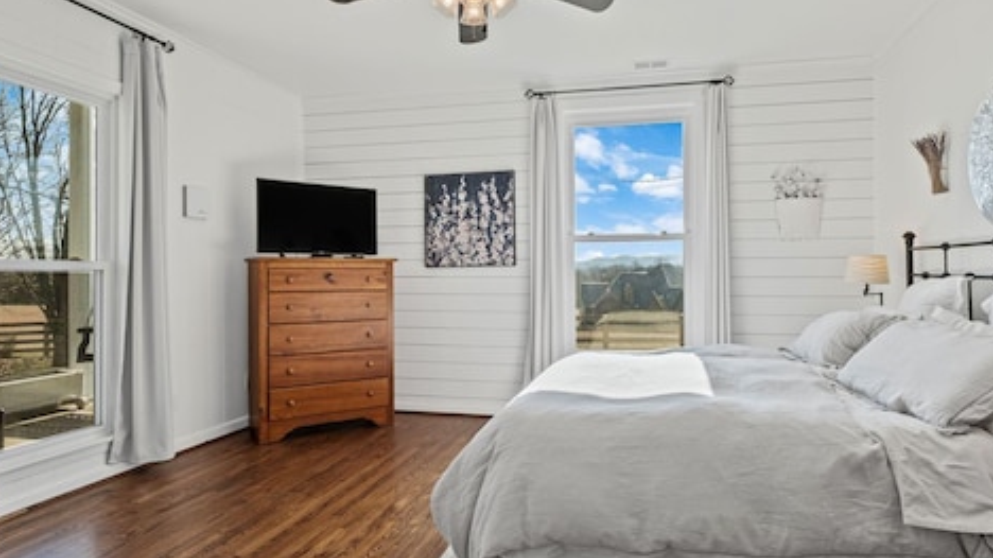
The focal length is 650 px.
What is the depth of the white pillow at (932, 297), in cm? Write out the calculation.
Opposite edges: (899, 300), (968, 297)
Physical size ~ 32.4 cm
Size in the image = sqrt((968 - 899)**2 + (300 - 297)**2) = 69 px
Distance = focal length * physical size / size in the image = 650 * 32.4 / 69 = 305.2 cm
